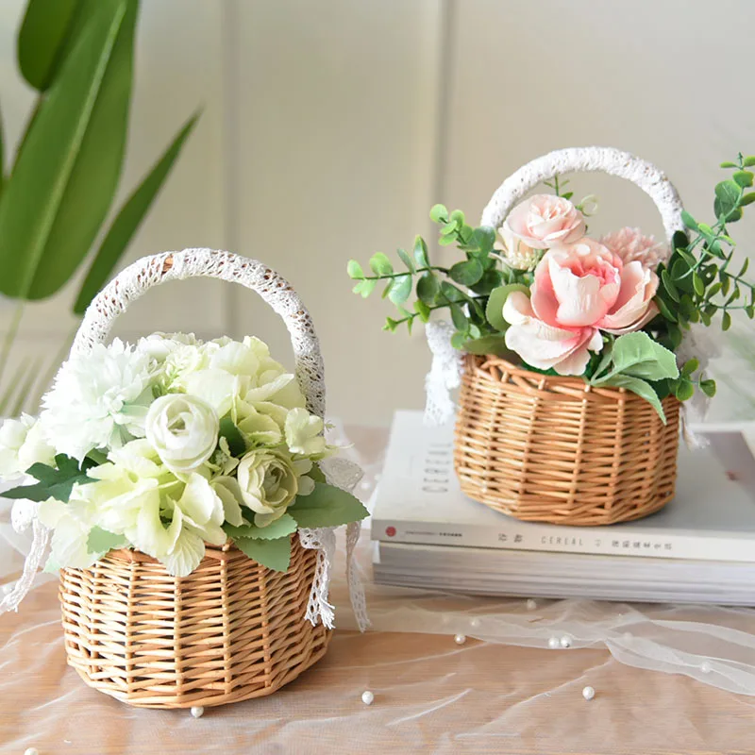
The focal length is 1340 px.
From end to end, how long is the woven rattan basket at (226, 589)? Spell it out. Answer: Two hundred nineteen millimetres.
need width of the woven rattan basket at (226, 589)
Spell it out. Answer: One hundred twenty-two millimetres.
how wide is the white carnation at (98, 399), more than 90 millimetres? Answer: No.
What width must the gripper clear to close on the white lace ribbon at (327, 552)? Spell it out. Answer: Twenty-six millimetres.
